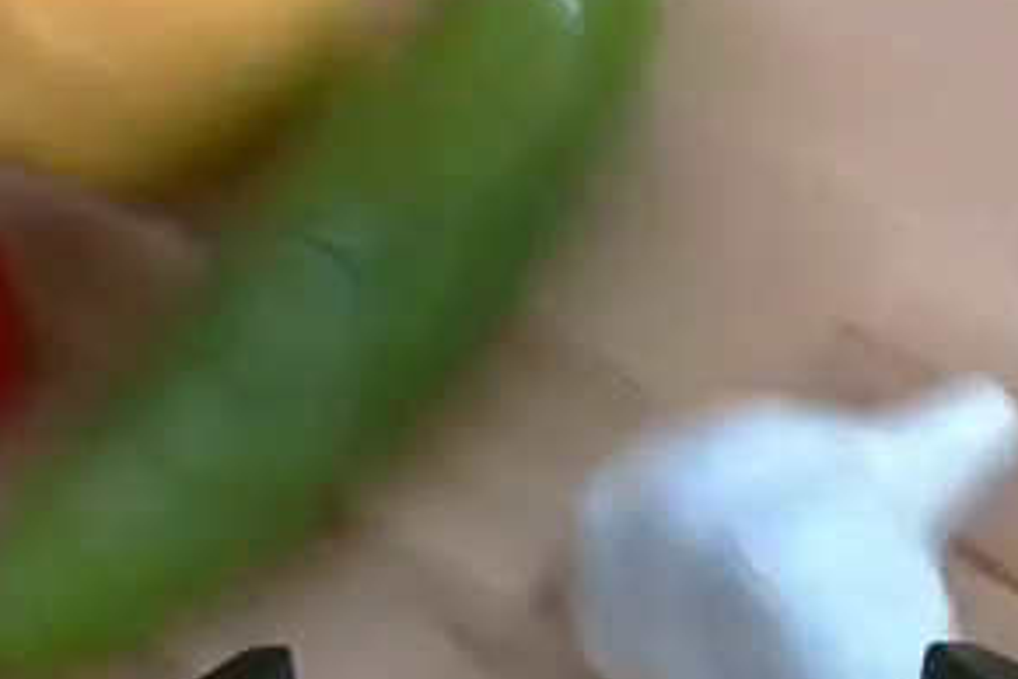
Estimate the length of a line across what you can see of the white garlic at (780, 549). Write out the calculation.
Real span ≈ 5.4 cm
Endpoints: (586, 482), (950, 608)
Span in the image = √((950 − 586)² + (608 − 482)²) = 385 px
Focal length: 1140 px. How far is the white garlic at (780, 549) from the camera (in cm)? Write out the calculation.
Depth = focal length × real span / span in the image = 1140 × 5.4 / 385 = 16.0 cm
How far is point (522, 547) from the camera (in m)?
0.208
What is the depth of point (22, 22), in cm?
17.6
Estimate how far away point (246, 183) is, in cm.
22.2
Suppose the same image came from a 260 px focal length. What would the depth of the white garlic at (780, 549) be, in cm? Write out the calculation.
Depth = focal length × real span / span in the image = 260 × 5.4 / 385 = 3.6 cm
